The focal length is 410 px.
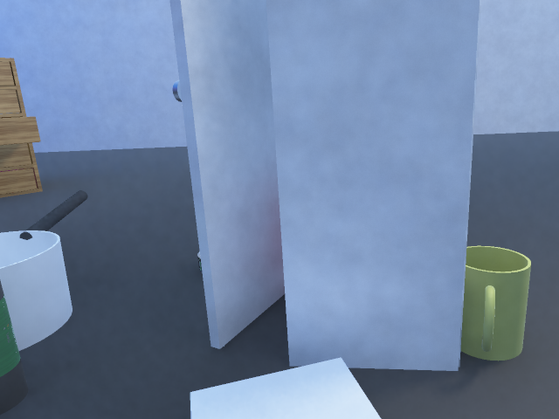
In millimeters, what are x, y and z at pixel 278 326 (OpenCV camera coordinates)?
(-1, 159, 558)

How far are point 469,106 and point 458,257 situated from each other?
150 millimetres

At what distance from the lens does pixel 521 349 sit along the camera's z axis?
18.11 inches

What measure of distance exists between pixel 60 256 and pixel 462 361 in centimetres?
55.9

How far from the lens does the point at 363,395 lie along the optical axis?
368mm

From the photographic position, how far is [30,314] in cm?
55.5

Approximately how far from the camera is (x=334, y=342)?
453 mm

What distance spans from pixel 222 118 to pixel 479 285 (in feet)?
1.138

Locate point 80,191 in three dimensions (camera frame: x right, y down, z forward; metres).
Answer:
(-0.387, -0.035, 0.825)

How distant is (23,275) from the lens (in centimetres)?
54.2

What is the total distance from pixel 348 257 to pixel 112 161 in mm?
2352

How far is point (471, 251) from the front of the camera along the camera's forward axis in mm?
499

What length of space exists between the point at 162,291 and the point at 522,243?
27.17 inches

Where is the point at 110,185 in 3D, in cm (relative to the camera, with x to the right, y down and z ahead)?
(-68.5, -9.8, 171.2)

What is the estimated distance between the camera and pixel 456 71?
0.360 m

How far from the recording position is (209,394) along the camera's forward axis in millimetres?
390

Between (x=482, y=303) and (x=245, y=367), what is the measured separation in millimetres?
278

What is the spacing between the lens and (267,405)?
1.207 feet
